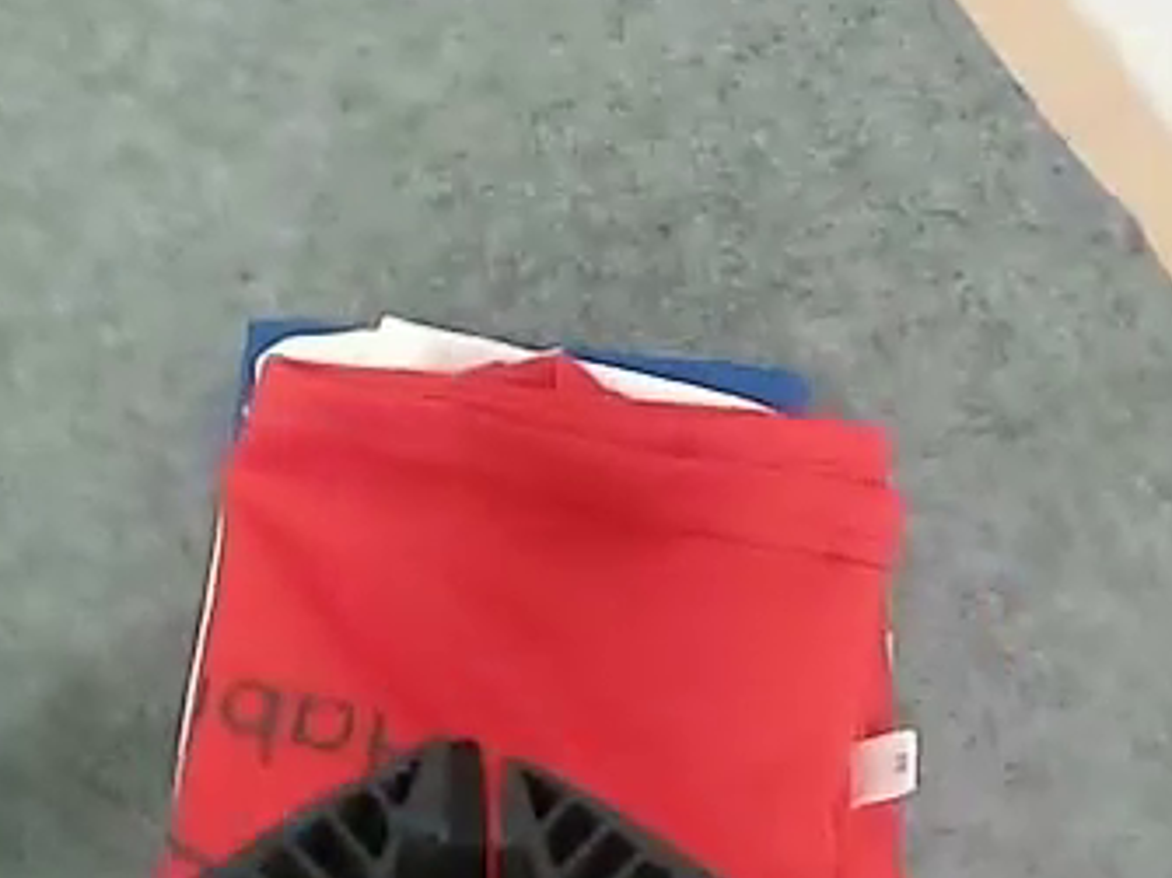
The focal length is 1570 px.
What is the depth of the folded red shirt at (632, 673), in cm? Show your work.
Physical size ≈ 14.9 cm
Endpoints: (213, 597), (887, 720)
Size in the image = √((887 - 213)² + (720 - 597)²) = 685 px
Depth = focal length × physical size / size in the image = 1570 × 14.9 / 685 = 34.2 cm
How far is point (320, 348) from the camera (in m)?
0.373
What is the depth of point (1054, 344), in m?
0.469
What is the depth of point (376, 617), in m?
0.343
